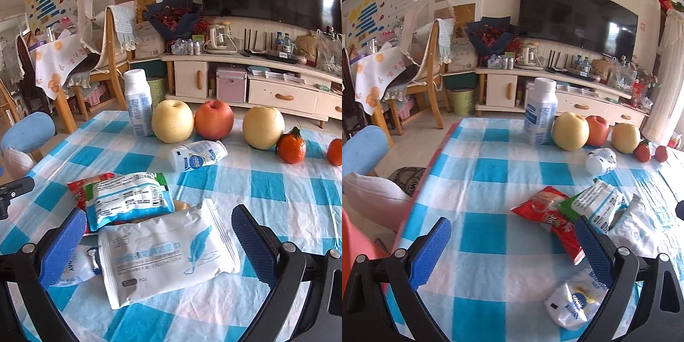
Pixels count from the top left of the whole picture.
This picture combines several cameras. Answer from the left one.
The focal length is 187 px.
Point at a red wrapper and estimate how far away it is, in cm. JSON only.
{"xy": [79, 188], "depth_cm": 24.9}
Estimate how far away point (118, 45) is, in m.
1.139
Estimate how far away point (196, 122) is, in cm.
33.4
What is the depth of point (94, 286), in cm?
15.9
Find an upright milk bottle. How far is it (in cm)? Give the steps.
Pixel: (138, 104)
Edge pixels: (127, 104), (152, 101)
Apparent size = sqrt((152 - 127)^2 + (104 - 101)^2) = 25 px
Actual size ≈ 4.8 cm
Depth = focal length * actual size / apparent size = 187 * 4.8 / 25 = 35.9 cm
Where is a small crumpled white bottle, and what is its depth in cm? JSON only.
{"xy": [198, 155], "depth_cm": 27.5}
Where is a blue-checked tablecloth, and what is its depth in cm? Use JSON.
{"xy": [297, 188], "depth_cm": 22.0}
